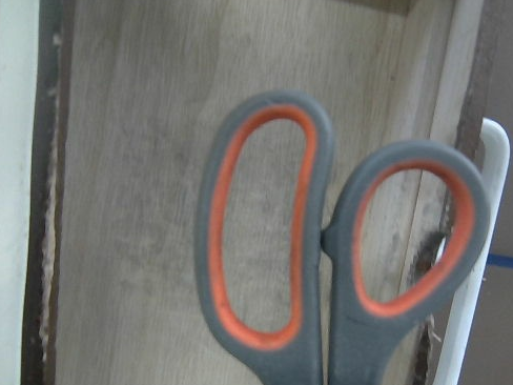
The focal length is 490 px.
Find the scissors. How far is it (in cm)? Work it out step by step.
Position in the image: (369, 327)
Endpoints: (195, 246), (413, 327)
Span in pixels = √((413 - 195)² + (327 - 246)²) = 233 px
True span ≈ 6.5 cm
Depth = focal length × true span / span in pixels = 490 × 6.5 / 233 = 13.7 cm
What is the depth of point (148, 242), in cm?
24.1
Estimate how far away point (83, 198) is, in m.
0.233
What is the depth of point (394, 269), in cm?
23.4
